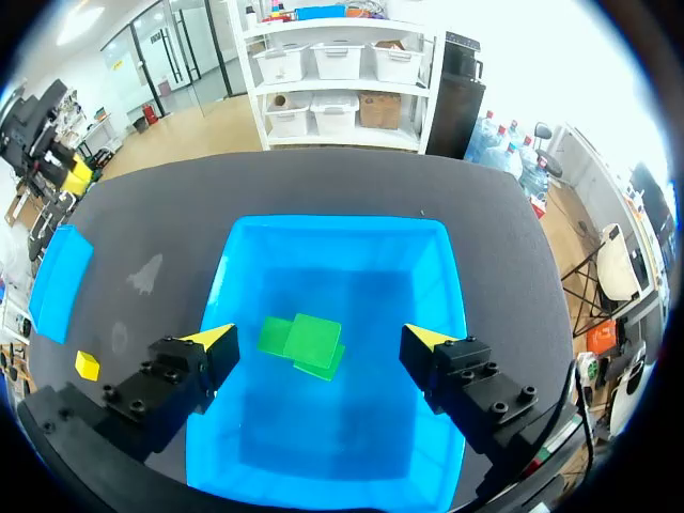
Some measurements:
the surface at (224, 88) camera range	7.7 feet.
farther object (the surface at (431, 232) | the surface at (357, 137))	The surface at (357, 137).
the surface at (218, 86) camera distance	7.5 feet.
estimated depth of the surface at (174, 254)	0.8 feet.
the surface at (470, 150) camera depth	4.0 feet.
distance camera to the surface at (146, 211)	1.0 feet.
